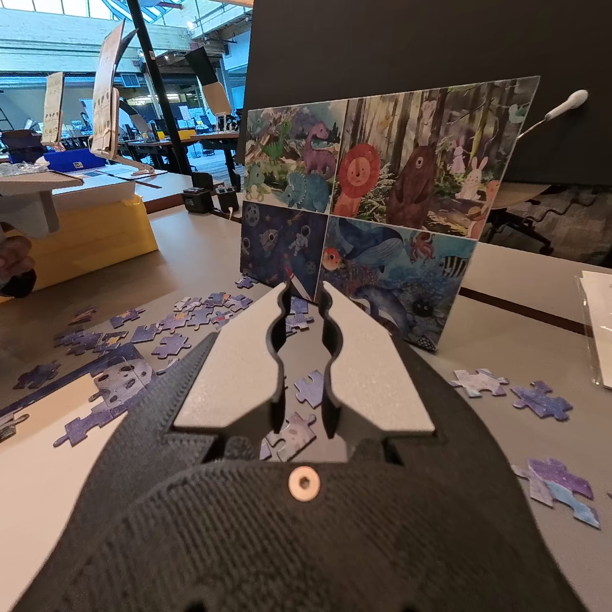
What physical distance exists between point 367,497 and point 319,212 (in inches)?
11.53

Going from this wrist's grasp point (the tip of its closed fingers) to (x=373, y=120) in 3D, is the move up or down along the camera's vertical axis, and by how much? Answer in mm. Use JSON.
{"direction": "up", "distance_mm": 163}

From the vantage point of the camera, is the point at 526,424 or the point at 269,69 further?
the point at 269,69

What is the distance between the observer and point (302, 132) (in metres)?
0.294

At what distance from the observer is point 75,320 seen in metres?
0.350

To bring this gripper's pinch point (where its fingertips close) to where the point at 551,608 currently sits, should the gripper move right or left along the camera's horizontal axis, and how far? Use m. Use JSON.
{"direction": "right", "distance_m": 0.036}

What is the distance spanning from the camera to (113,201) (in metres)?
0.421

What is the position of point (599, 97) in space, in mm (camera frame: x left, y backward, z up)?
(-206, -180, 146)

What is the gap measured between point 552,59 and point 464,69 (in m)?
0.059

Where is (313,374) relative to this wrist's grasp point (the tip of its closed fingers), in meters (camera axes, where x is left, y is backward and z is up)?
(-0.007, -0.094, -0.080)

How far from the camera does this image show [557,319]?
0.280m

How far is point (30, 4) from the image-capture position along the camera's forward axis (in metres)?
4.154

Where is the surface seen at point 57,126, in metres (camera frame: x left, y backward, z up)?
(1.658, -1.711, 1.195)

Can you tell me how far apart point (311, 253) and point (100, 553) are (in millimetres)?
301

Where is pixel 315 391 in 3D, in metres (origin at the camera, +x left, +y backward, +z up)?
(-0.008, -0.232, -0.078)

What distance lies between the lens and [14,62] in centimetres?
428.6

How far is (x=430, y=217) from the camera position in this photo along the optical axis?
232 millimetres

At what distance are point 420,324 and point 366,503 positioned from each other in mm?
235

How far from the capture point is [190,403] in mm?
69

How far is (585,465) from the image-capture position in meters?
0.171

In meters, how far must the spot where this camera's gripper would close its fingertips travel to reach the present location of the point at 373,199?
0.158

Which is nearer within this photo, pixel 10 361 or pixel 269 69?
pixel 10 361

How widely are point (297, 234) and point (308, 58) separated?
206mm

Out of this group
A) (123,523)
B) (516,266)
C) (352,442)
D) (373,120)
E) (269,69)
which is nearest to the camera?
(123,523)

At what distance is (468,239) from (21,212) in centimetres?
43.1

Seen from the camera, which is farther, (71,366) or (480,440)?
(71,366)

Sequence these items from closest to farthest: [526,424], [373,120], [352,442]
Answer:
1. [352,442]
2. [526,424]
3. [373,120]
